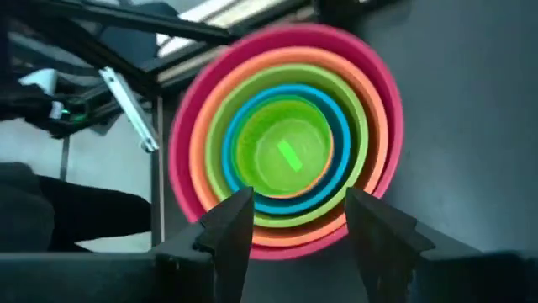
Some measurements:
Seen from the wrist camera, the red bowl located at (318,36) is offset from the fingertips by 4.6cm right.
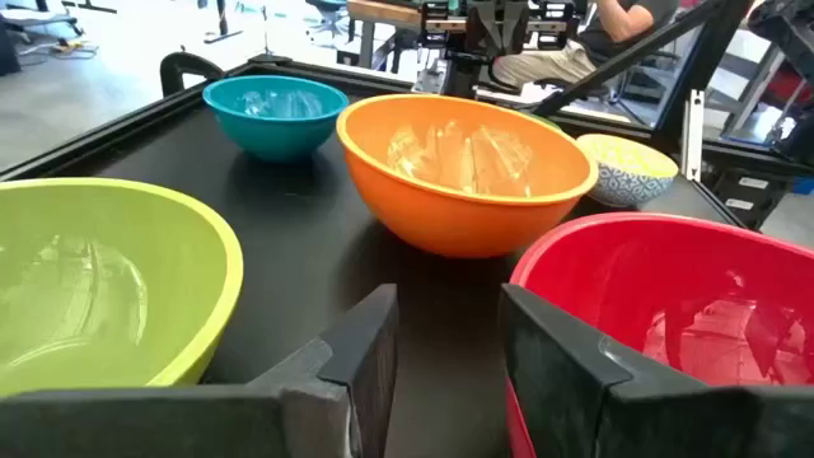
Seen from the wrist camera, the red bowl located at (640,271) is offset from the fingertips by 13.8cm right.
